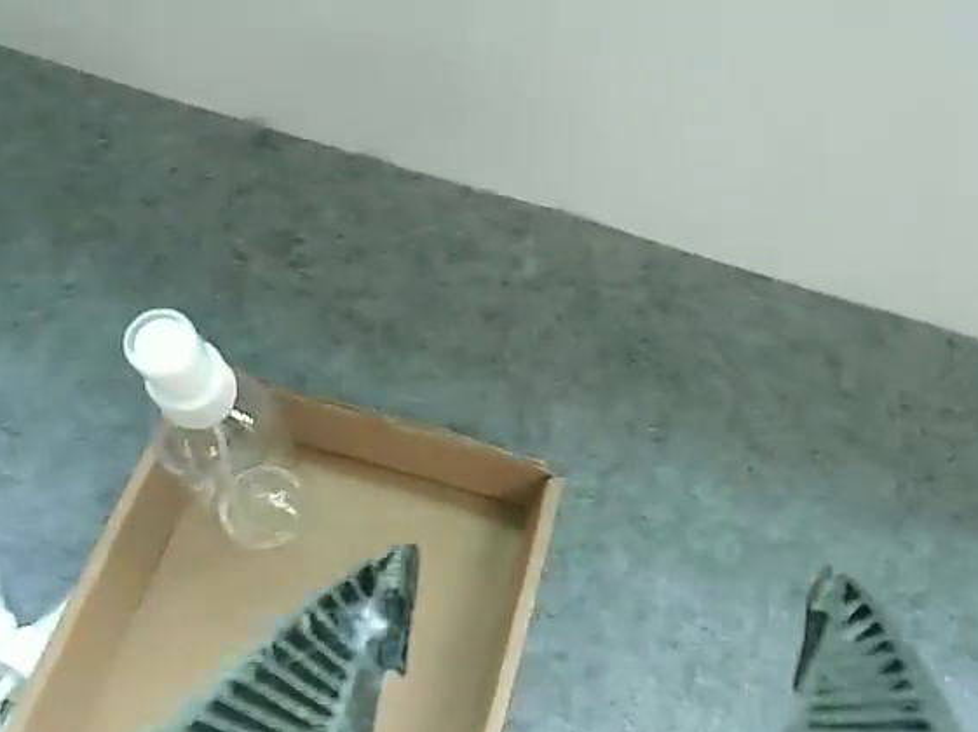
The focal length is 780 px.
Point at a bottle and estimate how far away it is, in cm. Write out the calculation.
Location: (224, 443)
Endpoints: (169, 470), (260, 384)
Apparent size = √((260 − 169)² + (470 − 384)²) = 125 px
True size ≈ 3.9 cm
Distance = focal length × true size ÷ apparent size = 780 × 3.9 ÷ 125 = 24.3 cm
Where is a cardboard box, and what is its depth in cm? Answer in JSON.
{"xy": [169, 605], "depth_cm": 31.1}
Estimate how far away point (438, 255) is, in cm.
39.0
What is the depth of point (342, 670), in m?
0.098
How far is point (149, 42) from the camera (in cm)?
39.4
